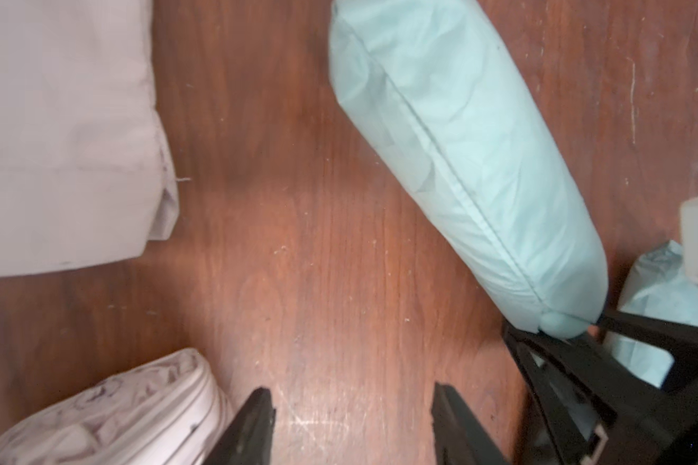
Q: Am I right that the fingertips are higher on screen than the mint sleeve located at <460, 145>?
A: no
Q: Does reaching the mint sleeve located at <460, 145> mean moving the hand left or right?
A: right
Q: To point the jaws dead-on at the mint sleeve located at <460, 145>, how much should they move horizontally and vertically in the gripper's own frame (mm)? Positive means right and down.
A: (37, -47)
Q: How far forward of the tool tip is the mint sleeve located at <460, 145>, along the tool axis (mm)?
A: 58
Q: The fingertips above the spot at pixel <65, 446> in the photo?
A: yes
